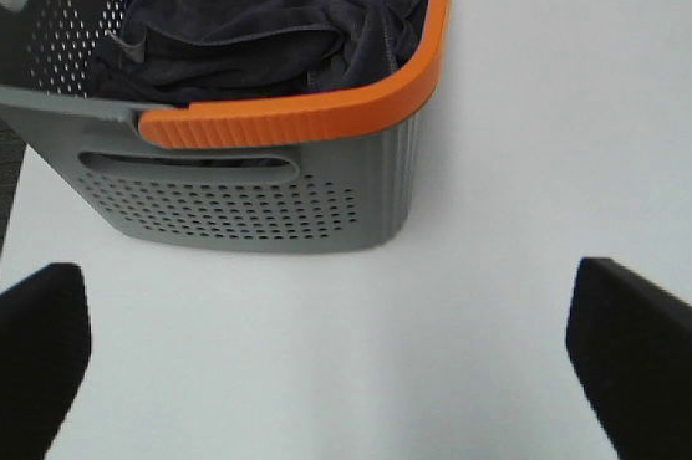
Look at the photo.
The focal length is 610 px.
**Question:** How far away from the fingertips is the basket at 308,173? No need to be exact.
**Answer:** Something like 22 centimeters.

